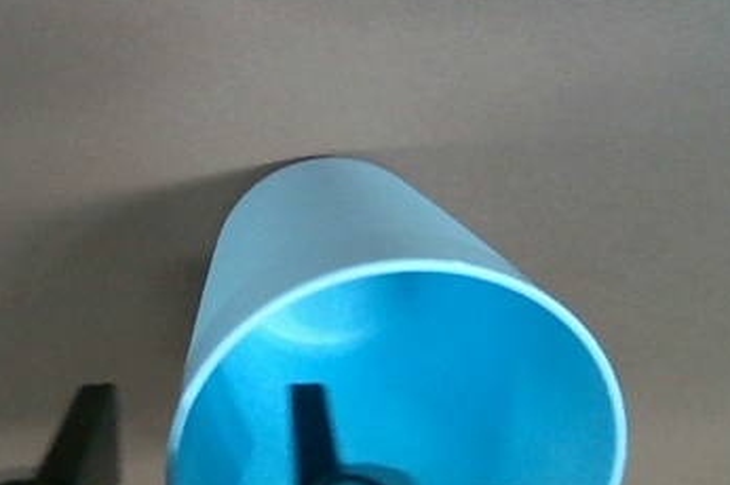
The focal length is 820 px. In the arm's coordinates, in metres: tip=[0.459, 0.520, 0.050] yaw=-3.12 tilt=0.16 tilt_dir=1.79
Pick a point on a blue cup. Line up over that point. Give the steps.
Blue cup: pixel (469, 386)
Where the gripper would land: (202, 422)
Offset right in the picture ≈ 0.057 m
Offset up in the picture ≈ 0.000 m
Picture right, in the arm's axes = (cos(yaw), sin(yaw)) = (cos(-3.12), sin(-3.12)) = (-1.000, -0.022)
Picture up, in the arm's axes = (-sin(yaw), cos(yaw)) = (0.022, -1.000)
Move = offset right · picture right + offset up · picture up = 0.057 · (-1.000, -0.022) + 0.000 · (0.022, -1.000) = (-0.057, -0.001) m
New position = tip + move = (0.459, 0.520) + (-0.057, -0.001) = (0.402, 0.519) m
Distance to move = √((-0.057)² + (-0.001)²) = 0.057 m
Lined up to begin with (within 0.02 m)? 0.057 ≥ 0.02, so no
